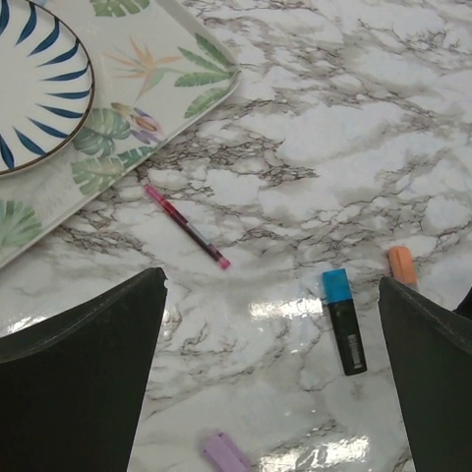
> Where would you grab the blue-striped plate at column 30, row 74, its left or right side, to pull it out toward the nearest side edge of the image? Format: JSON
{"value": "left"}
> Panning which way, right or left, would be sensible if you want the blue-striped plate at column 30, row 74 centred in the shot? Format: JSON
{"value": "left"}
